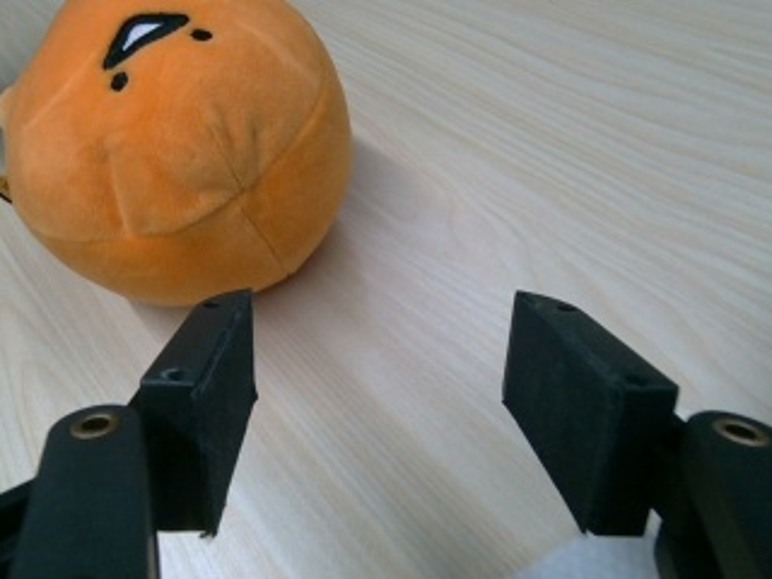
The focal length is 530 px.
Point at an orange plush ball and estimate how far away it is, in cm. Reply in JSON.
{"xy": [172, 112], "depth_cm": 14.6}
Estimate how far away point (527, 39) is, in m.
0.299
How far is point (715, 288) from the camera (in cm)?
18.9
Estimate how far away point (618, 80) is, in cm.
26.5
